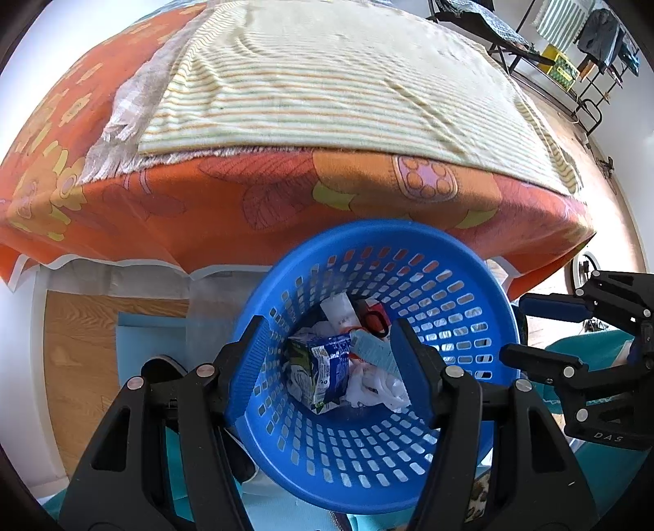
Question: Judging by depth only, is the point at (299, 136) nearer to the viewer than the point at (163, 332)? Answer yes or no.
Answer: Yes

Question: What's the range from the camera to the point at (269, 210)? Give it in centimeters. Leave out the unit.
Answer: 18.3

Question: Depth ordering question: the point at (201, 372) in front of the point at (482, 272) relative to the camera? Answer yes or no.
Answer: Yes

